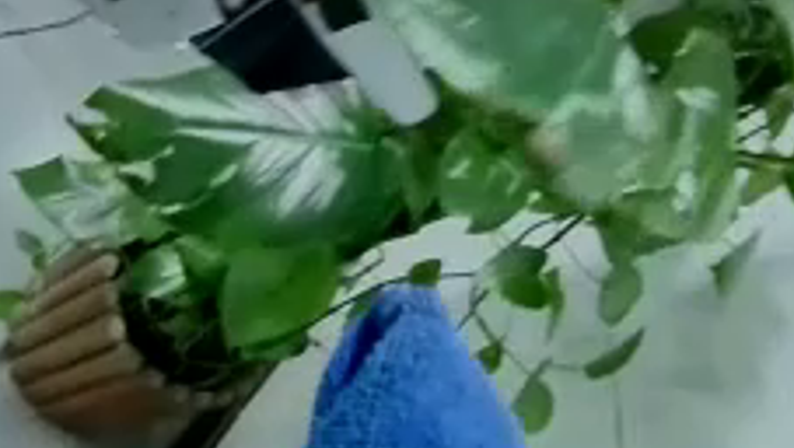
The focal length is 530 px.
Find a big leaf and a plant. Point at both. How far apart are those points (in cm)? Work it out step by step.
Big leaf: pixel (239, 166), depth: about 40.8 cm
Plant: pixel (704, 50), depth: about 28.8 cm
Gap across the image: about 32.4 cm
Depth gap = 40.8 - 28.8 = 12.0 cm
Straight-line distance = sqrt(gap across the image^2 + depth gap^2) = sqrt(32.4^2 + 12.0^2) = 34.6 cm
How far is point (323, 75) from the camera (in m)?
0.256
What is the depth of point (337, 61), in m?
0.243
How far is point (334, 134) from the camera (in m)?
0.452
